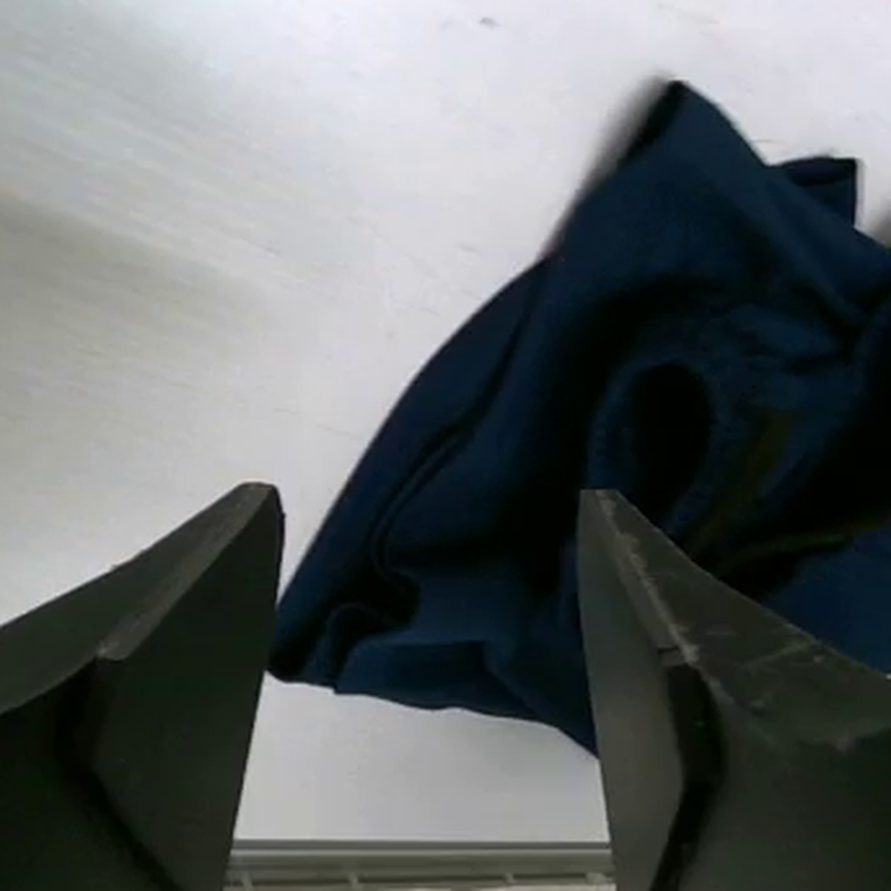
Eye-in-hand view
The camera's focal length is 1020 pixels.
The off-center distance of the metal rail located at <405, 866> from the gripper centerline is 2.0 centimetres to the left.
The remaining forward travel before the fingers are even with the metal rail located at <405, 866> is 4.0 centimetres.
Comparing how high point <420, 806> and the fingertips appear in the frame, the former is lower.
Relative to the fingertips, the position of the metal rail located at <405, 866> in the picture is lower.
